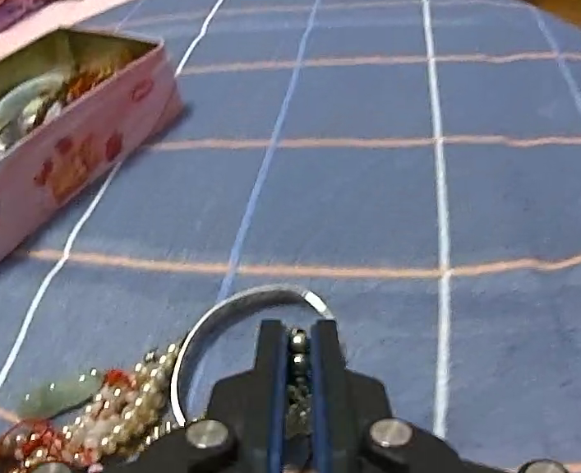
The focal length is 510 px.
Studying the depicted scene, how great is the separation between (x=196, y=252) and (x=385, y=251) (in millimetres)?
86

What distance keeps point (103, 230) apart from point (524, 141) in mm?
230

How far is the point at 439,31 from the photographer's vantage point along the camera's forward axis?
1.119 ft

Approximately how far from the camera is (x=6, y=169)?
229 millimetres

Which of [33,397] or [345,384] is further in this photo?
[33,397]

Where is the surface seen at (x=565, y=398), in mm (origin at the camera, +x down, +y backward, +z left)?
(57, -150, -95)

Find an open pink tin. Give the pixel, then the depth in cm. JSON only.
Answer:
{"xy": [44, 171], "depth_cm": 25.0}

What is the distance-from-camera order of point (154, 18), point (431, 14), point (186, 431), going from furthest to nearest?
point (154, 18) → point (431, 14) → point (186, 431)

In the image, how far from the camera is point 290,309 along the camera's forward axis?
0.205 meters

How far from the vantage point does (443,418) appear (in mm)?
159

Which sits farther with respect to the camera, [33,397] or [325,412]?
[33,397]

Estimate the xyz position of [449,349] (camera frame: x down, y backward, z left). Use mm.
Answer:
(42, -178, -59)

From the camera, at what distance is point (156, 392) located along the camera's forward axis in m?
0.176

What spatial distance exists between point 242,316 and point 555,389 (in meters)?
0.125

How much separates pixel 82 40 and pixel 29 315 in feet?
0.780

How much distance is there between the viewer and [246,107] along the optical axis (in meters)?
0.311

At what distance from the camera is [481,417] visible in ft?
0.509

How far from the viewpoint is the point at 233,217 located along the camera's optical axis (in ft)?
0.806
